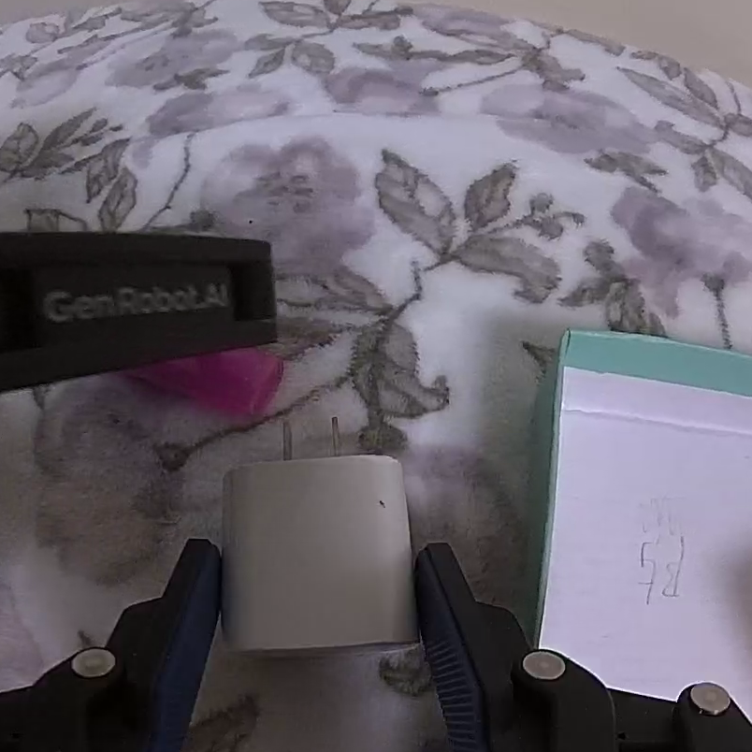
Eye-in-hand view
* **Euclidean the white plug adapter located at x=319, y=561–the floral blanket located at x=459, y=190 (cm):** 14.6
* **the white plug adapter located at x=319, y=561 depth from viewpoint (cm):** 11.1
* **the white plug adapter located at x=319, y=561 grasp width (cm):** 3.8
